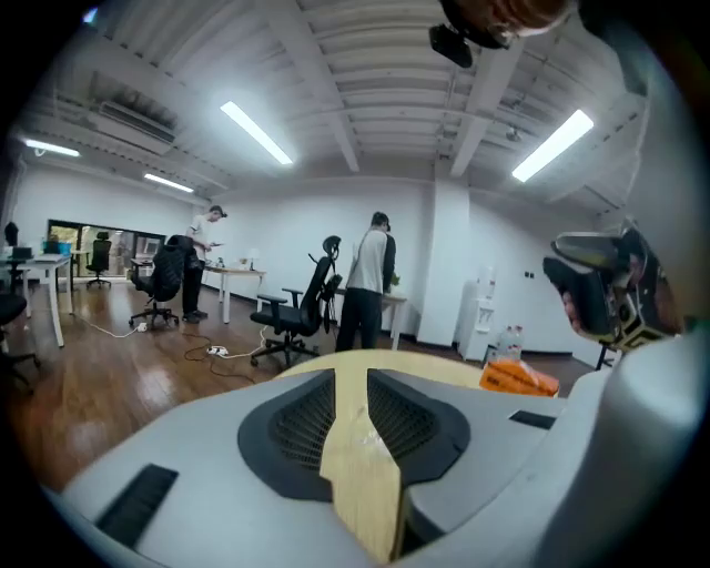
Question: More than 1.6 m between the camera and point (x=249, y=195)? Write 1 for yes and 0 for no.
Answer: 1

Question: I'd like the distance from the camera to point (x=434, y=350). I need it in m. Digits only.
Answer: 2.27

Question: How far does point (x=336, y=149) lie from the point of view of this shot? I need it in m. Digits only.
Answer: 2.43

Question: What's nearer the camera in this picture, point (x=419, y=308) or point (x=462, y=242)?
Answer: point (x=462, y=242)

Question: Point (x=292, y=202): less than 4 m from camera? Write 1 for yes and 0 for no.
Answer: 1

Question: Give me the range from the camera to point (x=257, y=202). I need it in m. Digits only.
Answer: 3.23

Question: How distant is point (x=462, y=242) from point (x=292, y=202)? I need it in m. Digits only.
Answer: 3.09

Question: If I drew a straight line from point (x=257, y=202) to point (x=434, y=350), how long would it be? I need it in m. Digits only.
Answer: 4.44

